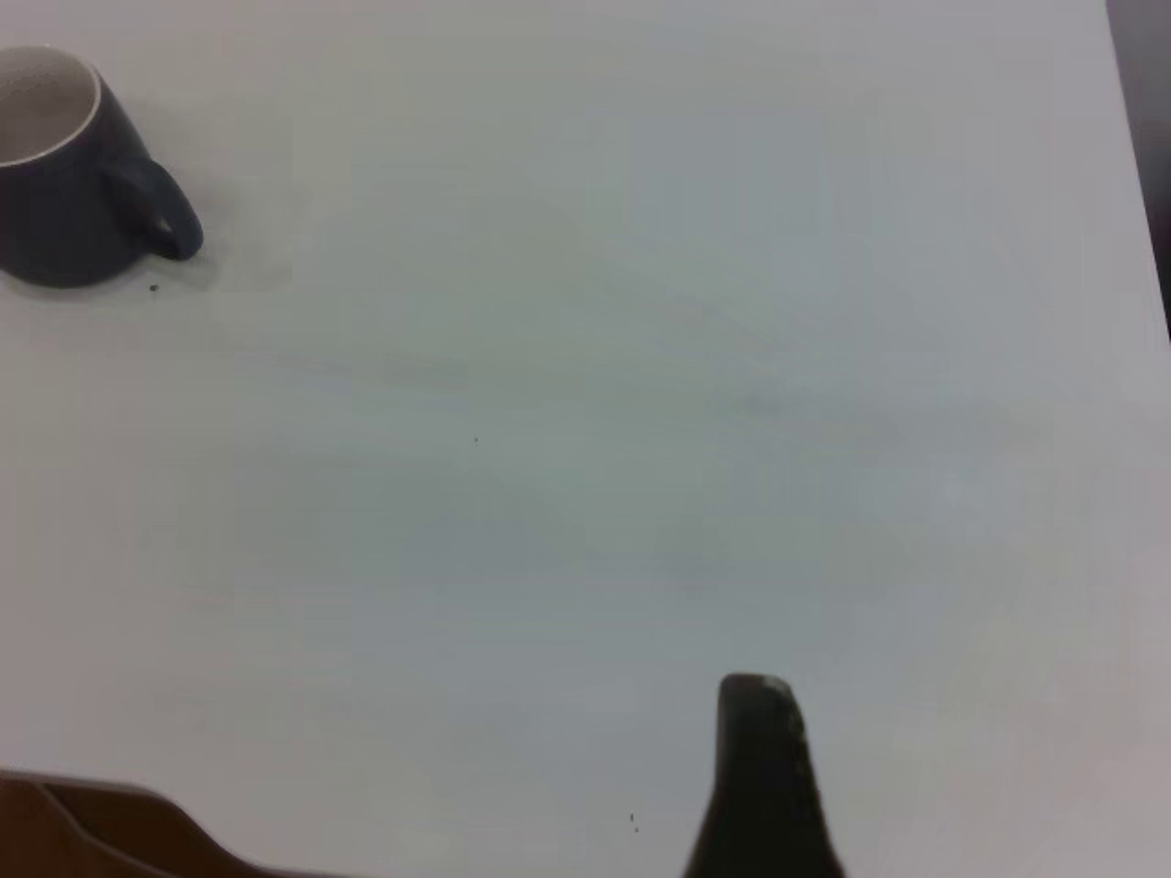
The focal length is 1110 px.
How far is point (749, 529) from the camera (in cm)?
50.8
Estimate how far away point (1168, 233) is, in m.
0.75
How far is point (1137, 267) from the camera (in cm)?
57.9
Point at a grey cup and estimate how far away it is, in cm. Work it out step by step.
Pixel: (64, 174)
Endpoints: (101, 77), (101, 282)
Size in pixels = 282 - 77 = 205 px
True size ≈ 10.1 cm
Depth = focal length × true size / size in pixels = 1110 × 10.1 / 205 = 54.7 cm
